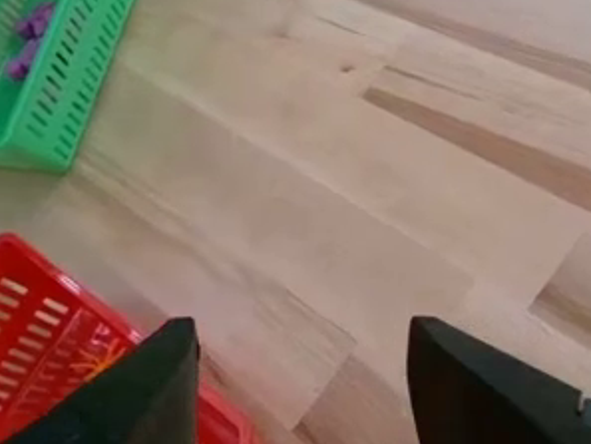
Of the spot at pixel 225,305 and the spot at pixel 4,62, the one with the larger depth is the spot at pixel 4,62.
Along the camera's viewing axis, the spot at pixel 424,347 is 97 millimeters out.
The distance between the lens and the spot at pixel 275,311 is 276 millimeters.
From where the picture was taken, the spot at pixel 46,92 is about 318 millimeters away.
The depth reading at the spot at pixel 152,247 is 312 millimeters.
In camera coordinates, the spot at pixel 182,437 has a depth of 87 millimeters.
